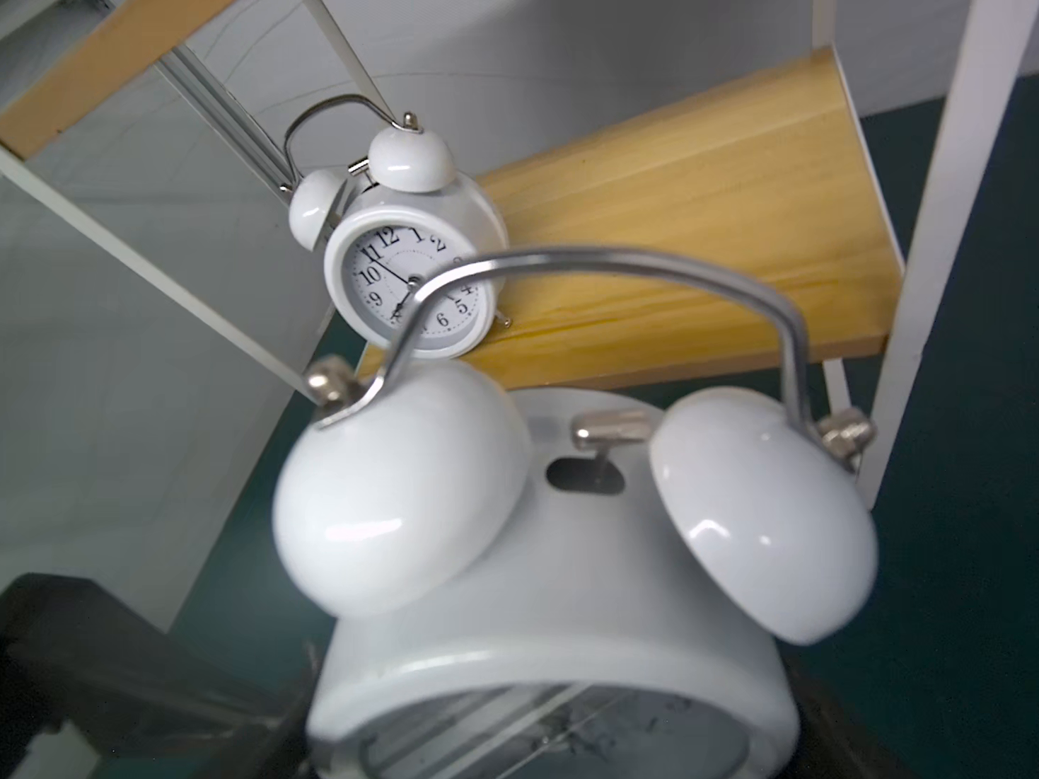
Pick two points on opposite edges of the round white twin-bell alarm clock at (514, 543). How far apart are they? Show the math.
True size: about 8.7 cm
Edge pixels: (279, 551), (874, 533)
Size in the image = sqrt((874 - 279)^2 + (551 - 533)^2) = 595 px
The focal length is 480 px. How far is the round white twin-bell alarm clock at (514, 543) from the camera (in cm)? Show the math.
Depth = focal length * true size / size in the image = 480 * 8.7 / 595 = 7.0 cm
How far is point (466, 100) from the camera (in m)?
0.55
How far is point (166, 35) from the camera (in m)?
0.13
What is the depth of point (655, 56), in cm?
47.2
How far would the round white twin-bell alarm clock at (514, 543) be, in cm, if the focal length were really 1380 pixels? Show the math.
Depth = focal length * true size / size in the image = 1380 * 8.7 / 595 = 20.2 cm
